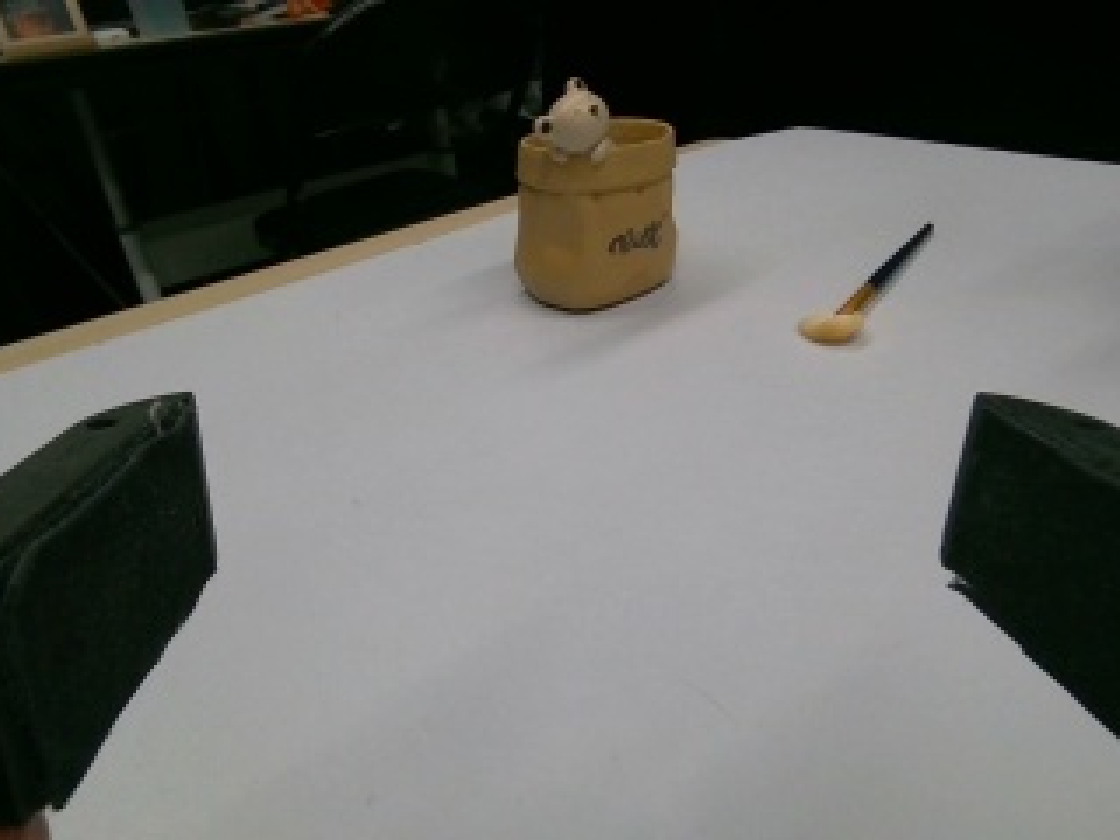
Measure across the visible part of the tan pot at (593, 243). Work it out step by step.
Real span ≈ 7.4 cm
Opposite edges: (519, 215), (670, 215)
Span in pixels = 670 - 519 = 151 px
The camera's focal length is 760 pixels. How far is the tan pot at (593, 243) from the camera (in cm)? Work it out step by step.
Depth = focal length · real span / span in pixels = 760 · 7.4 / 151 = 37.2 cm
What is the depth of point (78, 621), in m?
0.067
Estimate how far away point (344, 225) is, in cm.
125.1
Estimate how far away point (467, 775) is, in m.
0.175
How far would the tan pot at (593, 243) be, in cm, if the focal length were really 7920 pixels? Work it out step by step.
Depth = focal length · real span / span in pixels = 7920 · 7.4 / 151 = 388.1 cm
